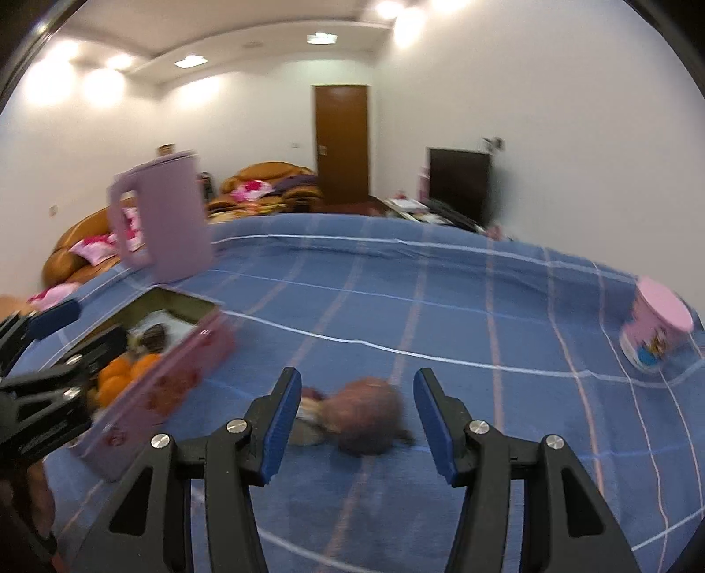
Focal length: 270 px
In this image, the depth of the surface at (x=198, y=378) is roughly 0.21 m.
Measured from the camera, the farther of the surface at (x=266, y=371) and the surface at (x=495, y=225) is the surface at (x=495, y=225).
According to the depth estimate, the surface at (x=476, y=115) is 1.36 m from the camera.
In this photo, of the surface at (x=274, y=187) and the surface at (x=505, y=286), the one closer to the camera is the surface at (x=505, y=286).
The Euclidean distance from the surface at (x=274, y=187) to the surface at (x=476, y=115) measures 2.59 m.
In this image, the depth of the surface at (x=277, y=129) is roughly 3.41 m.
